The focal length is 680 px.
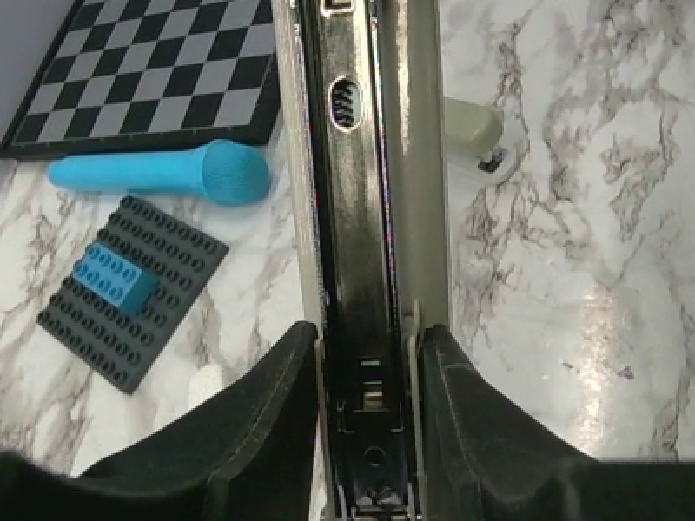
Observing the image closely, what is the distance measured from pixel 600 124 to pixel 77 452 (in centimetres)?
42.6

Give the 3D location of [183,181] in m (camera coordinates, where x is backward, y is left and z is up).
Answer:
(-0.528, 0.124, 0.060)

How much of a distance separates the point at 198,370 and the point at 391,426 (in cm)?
31.5

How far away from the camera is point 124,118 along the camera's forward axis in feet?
2.035

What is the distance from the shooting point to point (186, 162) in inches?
20.58

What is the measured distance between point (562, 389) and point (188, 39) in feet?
1.522

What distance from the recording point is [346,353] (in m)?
0.138

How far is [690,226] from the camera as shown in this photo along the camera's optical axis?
372 mm

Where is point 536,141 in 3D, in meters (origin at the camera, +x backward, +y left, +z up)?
(-0.442, -0.125, 0.079)

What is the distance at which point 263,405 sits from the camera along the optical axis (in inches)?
3.89

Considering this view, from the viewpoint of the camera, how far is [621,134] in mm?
417

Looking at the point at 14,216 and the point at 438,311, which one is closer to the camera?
the point at 438,311

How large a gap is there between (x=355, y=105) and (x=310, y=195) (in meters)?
0.020

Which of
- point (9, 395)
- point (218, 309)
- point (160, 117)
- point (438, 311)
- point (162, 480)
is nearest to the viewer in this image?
point (162, 480)

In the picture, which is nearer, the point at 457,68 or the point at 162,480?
the point at 162,480

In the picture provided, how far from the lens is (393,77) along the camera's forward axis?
13.9 centimetres

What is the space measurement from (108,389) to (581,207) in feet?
1.173

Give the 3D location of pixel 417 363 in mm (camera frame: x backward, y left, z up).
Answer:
(-140, -15, -21)

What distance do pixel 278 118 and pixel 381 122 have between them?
44.6 centimetres

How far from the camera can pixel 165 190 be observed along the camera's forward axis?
0.556 m

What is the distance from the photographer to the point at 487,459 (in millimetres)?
77

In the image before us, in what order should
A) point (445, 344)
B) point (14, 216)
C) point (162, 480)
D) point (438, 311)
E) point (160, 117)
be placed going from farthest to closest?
1. point (14, 216)
2. point (160, 117)
3. point (438, 311)
4. point (445, 344)
5. point (162, 480)

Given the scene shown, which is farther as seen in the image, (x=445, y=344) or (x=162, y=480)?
(x=445, y=344)
